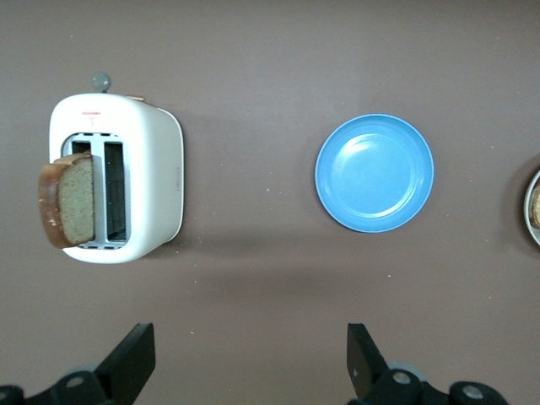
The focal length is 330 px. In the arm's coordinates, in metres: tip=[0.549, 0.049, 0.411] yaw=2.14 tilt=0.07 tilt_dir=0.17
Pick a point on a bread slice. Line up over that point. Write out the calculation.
Bread slice: at (66, 180)
Where the gripper would land: (273, 204)
Error right in the image ≈ -0.225 m
Error up in the image ≈ 0.062 m
Image right, in the arm's axes = (cos(yaw), sin(yaw)) = (cos(2.14), sin(2.14)) = (-0.539, 0.842)
Image up, in the arm's axes = (-sin(yaw), cos(yaw)) = (-0.842, -0.539)
Move = error right × image right + error up × image up = -0.225 × (-0.539, 0.842) + 0.062 × (-0.842, -0.539) = (0.069, -0.223) m
Goal = tip + move = (0.549, 0.049) + (0.069, -0.223) = (0.618, -0.174) m
Length of the move = √(0.069² + (-0.223)²) = 0.233 m
Lined up before the move (within 0.02 m)? 0.233 ≥ 0.02, so no
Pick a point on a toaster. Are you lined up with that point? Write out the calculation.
Toaster: at (133, 141)
Where the gripper would land: (273, 204)
Error right in the image ≈ -0.172 m
Error up in the image ≈ 0.106 m
Image right, in the arm's axes = (cos(yaw), sin(yaw)) = (cos(2.14), sin(2.14)) = (-0.539, 0.842)
Image up, in the arm's axes = (-sin(yaw), cos(yaw)) = (-0.842, -0.539)
Move = error right × image right + error up × image up = -0.172 × (-0.539, 0.842) + 0.106 × (-0.842, -0.539) = (0.003, -0.202) m
Goal = tip + move = (0.549, 0.049) + (0.003, -0.202) = (0.552, -0.153) m
Length of the move = √(0.003² + (-0.202)²) = 0.202 m
Lined up (within 0.02 m)? 0.202 ≥ 0.02, so no
